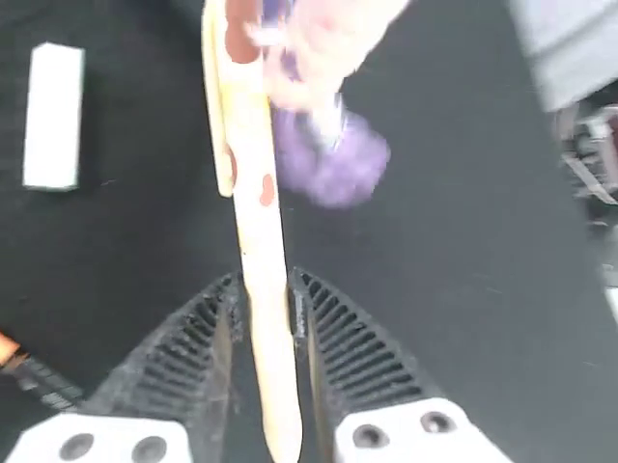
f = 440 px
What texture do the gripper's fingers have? They are ribbed, with rows of dark ridges.
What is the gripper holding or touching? A long, thin cream-coloured item is between its fingers.
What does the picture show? A robot gripper is over a dark surface with a long cream-coloured item between its ribbed fingers, near a blurry hand, something purple and a white block.
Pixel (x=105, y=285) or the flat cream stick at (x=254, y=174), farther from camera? pixel (x=105, y=285)
